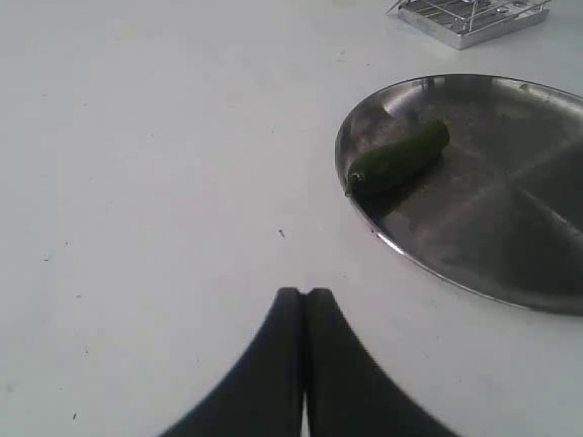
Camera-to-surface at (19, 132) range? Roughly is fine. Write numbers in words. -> sixteen inches
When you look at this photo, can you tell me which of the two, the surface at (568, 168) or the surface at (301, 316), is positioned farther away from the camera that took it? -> the surface at (568, 168)
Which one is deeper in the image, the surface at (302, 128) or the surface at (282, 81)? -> the surface at (282, 81)
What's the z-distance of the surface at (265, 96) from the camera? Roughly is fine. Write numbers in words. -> eighteen inches
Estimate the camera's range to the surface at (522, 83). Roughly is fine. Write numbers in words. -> seventeen inches
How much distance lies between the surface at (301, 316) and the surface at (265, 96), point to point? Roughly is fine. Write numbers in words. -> fifteen inches
